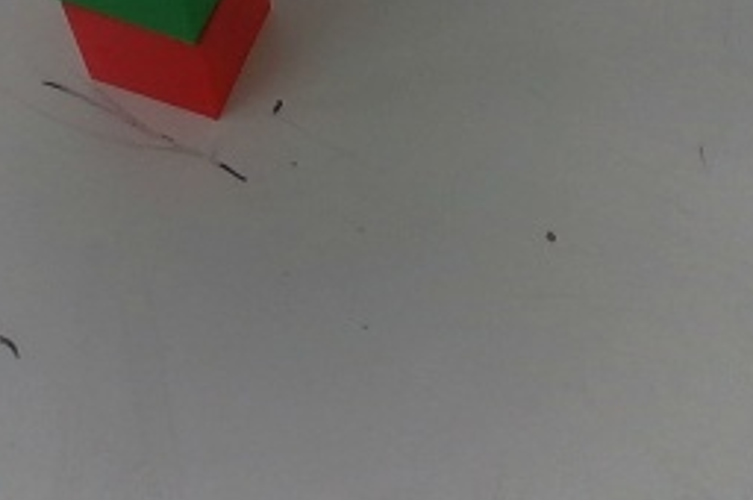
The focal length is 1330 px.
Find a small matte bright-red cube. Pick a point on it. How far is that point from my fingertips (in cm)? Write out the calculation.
Where the fingertips would meet: pixel (359, 453), depth ≈ 11.9 cm
Small matte bright-red cube: pixel (151, 63), depth ≈ 44.3 cm
Ahead = object depth − fingertip depth = 44.3 − 11.9 = 32.4 cm
Right of the fingertips ≈ -4.9 cm
Down from the fingertips ≈ -4.3 cm
Total distance = √(ahead² + right² + down²) = √(32.4² + (-4.9)² + (-4.3)²) = 33.0 cm
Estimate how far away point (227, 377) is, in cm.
41.7
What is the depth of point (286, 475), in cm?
40.1
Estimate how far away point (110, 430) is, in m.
0.411
